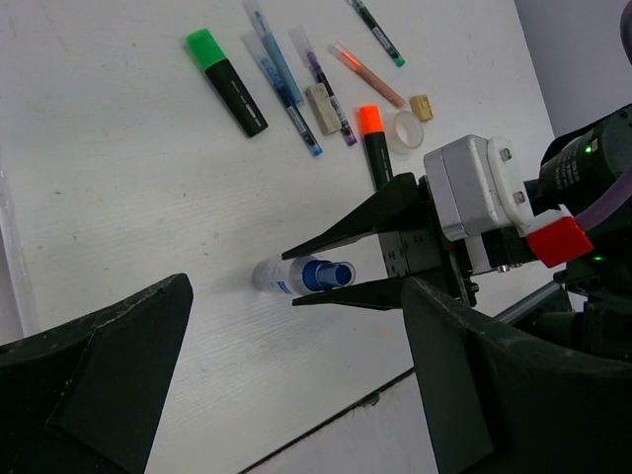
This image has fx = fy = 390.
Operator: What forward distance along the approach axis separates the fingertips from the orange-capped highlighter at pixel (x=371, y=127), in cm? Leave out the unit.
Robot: 30.2
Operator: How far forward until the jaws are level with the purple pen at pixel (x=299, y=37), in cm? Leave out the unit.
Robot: 36.6
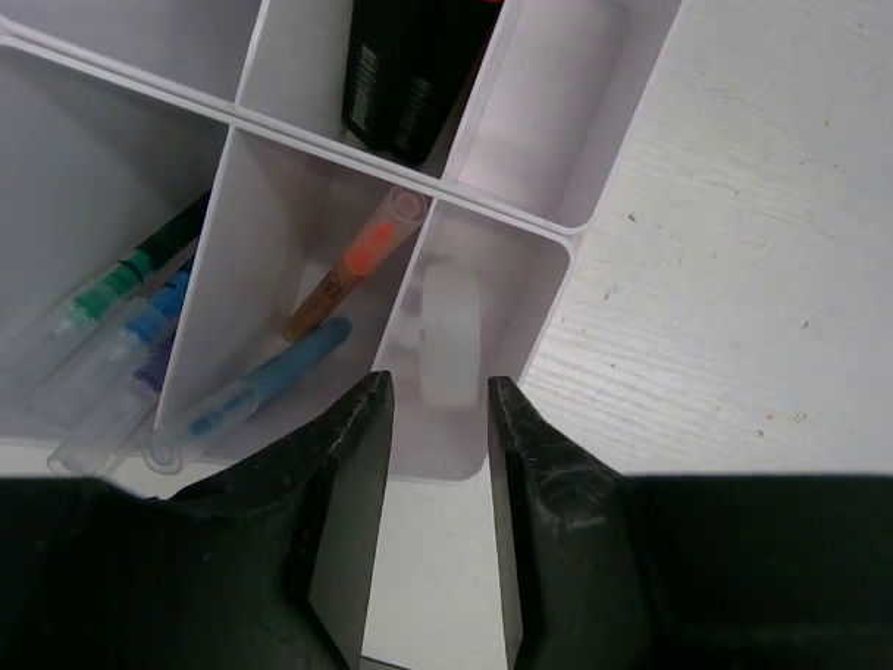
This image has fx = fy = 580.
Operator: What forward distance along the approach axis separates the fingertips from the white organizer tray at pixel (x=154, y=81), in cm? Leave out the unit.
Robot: 3.8
